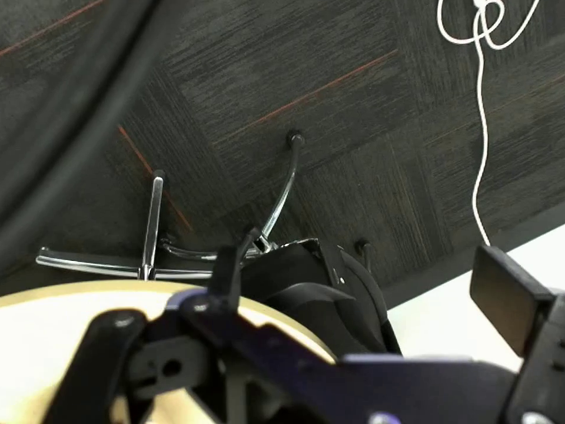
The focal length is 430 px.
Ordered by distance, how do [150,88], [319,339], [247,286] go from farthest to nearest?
[150,88] > [247,286] > [319,339]

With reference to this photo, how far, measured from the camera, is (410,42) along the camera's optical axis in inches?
49.01

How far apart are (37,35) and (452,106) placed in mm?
1181

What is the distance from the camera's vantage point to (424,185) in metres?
1.50

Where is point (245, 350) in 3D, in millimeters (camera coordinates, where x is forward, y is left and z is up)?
(90, 8, -29)

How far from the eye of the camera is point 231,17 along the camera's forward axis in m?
1.11

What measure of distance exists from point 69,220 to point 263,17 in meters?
0.81

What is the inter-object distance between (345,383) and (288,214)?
136.0cm

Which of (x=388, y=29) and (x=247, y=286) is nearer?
(x=247, y=286)

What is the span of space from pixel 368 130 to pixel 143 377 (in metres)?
1.31

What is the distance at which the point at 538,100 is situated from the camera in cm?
144.1

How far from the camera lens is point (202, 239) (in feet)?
4.63

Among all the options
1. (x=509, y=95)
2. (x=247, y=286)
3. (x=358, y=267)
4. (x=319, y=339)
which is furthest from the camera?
(x=509, y=95)

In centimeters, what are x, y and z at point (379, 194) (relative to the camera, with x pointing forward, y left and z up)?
(147.9, -32.9, 5.9)

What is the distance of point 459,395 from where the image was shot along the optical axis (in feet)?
0.28

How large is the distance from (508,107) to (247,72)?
2.856ft

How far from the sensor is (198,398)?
11.2 centimetres

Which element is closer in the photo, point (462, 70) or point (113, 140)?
point (113, 140)

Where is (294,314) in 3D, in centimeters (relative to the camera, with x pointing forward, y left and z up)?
(78.8, -2.2, -18.7)

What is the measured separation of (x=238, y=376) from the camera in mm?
94

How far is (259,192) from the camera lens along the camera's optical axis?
137.6cm

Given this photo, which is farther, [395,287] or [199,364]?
[395,287]

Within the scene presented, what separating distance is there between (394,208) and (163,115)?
83.1 centimetres
